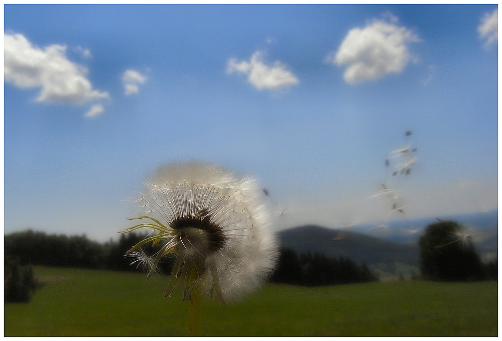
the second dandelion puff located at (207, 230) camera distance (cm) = 11
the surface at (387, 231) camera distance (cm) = 13
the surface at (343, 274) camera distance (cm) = 14
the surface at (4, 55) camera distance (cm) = 14
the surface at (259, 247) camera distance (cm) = 11
